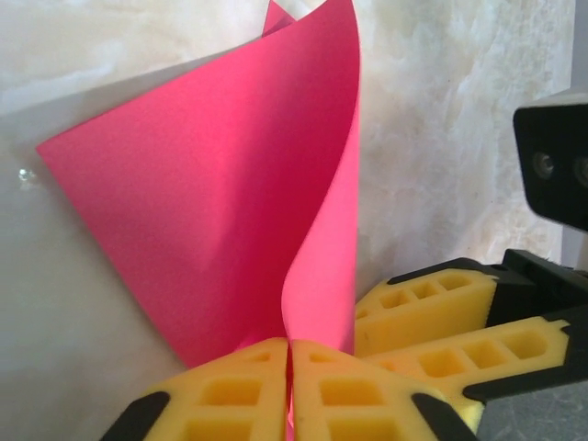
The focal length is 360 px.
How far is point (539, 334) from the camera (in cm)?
8.6
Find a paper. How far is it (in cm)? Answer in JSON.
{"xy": [213, 186], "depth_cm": 8.9}
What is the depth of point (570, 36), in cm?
36.1
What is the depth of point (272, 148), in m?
0.094
